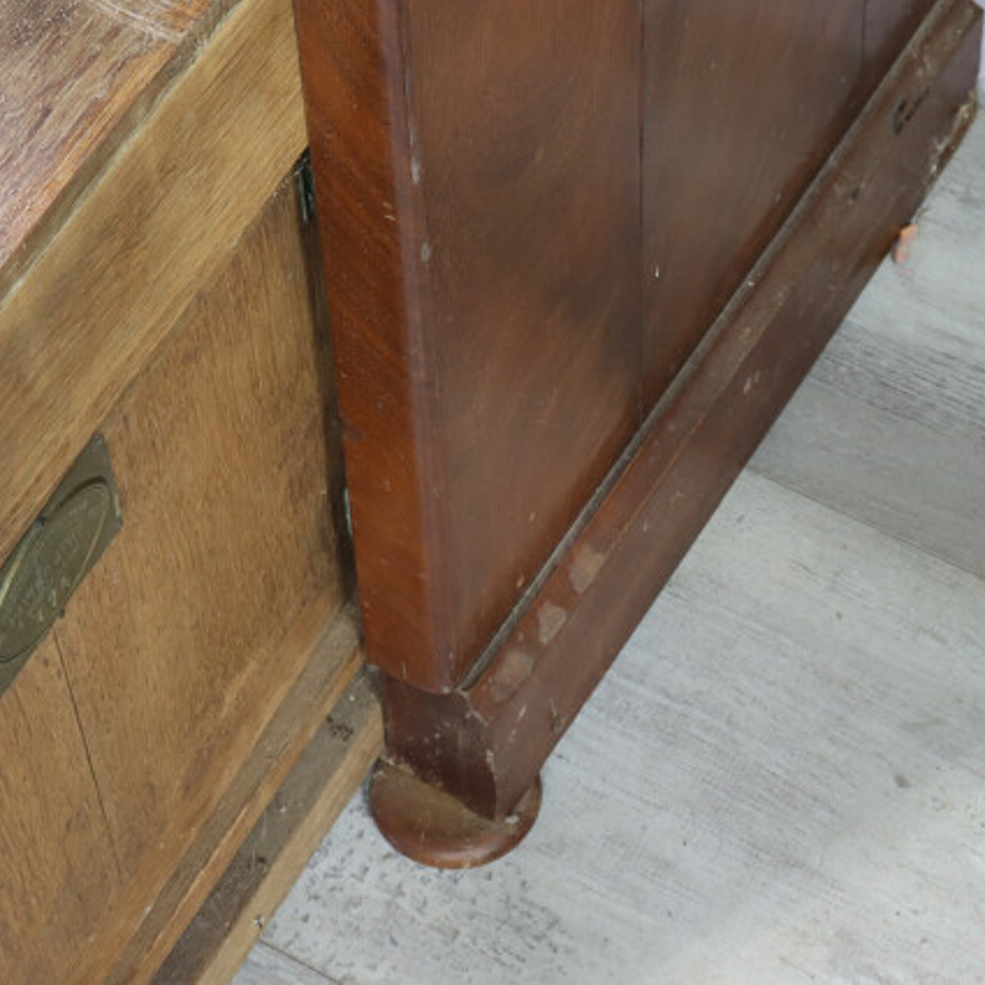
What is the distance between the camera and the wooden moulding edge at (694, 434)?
About 131.1 centimeters from the camera.
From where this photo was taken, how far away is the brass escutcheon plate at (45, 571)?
107.4 centimeters or so.
